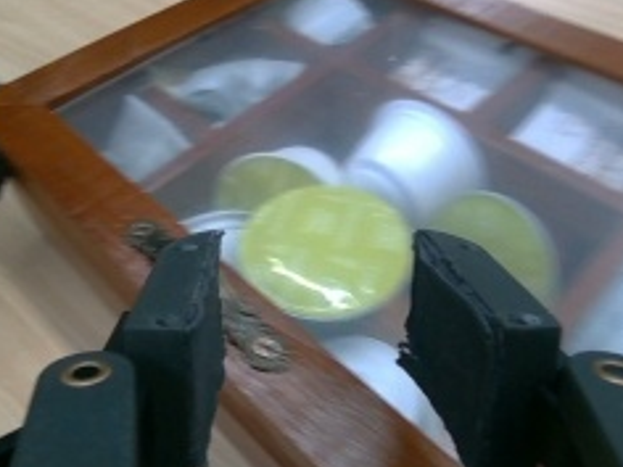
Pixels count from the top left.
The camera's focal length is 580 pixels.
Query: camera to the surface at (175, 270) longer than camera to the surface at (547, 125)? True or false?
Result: False
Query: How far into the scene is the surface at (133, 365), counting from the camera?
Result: 0.069 m
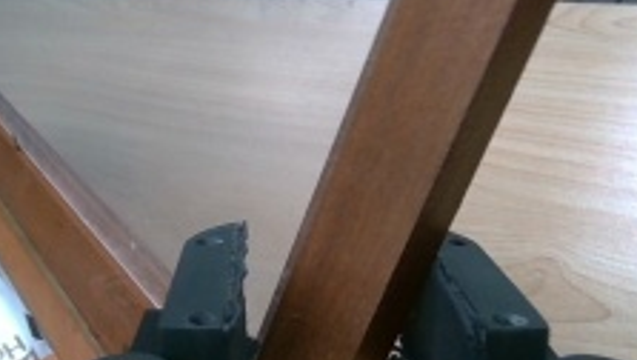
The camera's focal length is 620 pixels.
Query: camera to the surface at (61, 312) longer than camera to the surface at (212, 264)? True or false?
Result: True
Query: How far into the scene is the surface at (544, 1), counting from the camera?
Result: 0.072 m
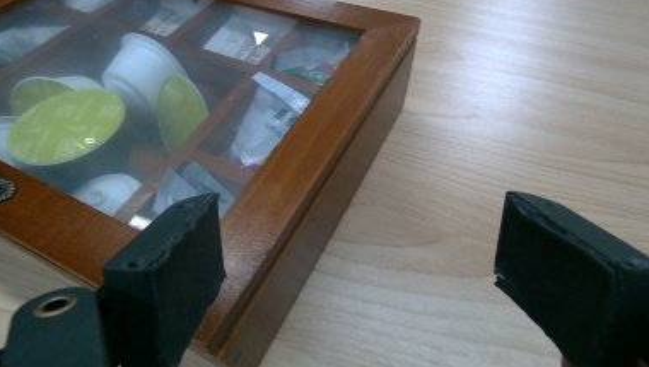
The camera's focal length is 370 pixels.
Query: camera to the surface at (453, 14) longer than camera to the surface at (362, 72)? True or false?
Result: True
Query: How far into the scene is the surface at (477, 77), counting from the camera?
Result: 0.275 m
